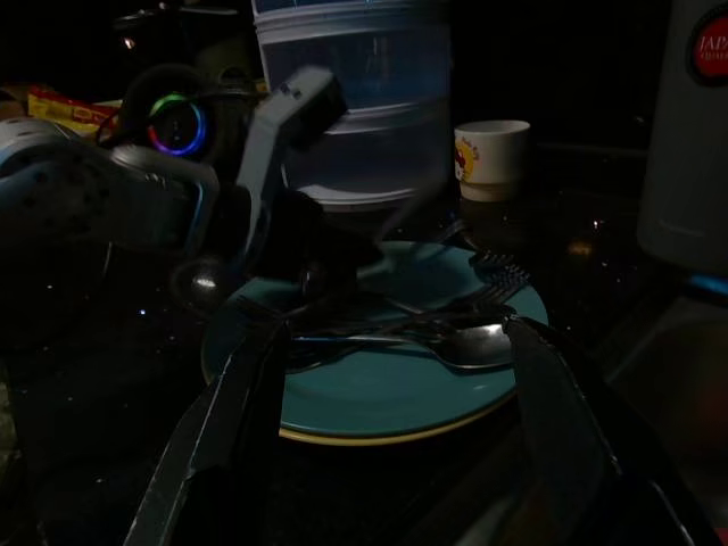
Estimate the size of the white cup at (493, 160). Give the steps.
Actual size ≈ 7.8 cm
Edges: (455, 160), (524, 160)
Apparent size = 524 - 455 = 69 px
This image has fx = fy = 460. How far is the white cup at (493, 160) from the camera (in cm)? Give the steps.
Depth = focal length * actual size / apparent size = 460 * 7.8 / 69 = 52.0 cm
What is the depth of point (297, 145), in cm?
27.2
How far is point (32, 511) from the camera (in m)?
0.211
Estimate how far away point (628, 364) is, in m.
0.321
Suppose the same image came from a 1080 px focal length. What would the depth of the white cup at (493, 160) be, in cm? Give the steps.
Depth = focal length * actual size / apparent size = 1080 * 7.8 / 69 = 122.1 cm
